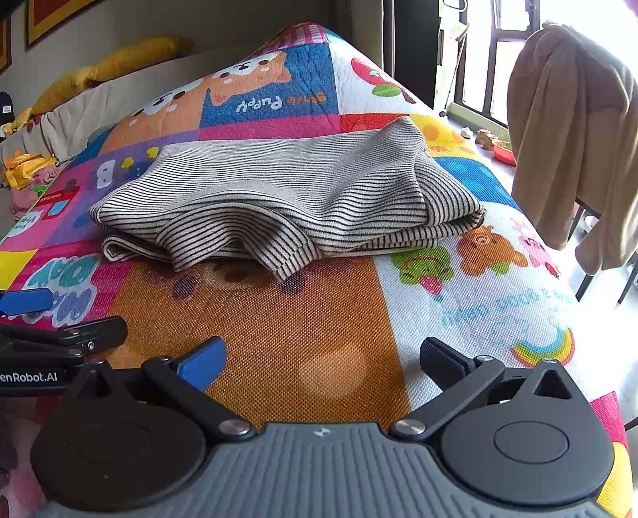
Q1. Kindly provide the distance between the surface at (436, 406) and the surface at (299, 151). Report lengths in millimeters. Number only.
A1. 276

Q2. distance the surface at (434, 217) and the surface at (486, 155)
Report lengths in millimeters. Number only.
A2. 2516

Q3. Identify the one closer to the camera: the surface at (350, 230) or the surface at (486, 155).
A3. surface at (350, 230)

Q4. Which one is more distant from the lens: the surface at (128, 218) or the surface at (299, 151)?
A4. surface at (299, 151)

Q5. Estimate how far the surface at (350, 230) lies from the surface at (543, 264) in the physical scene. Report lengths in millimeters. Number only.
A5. 163

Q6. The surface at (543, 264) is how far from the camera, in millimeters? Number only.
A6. 192

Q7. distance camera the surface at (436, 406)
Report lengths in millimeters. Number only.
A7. 65

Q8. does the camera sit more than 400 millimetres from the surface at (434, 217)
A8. no

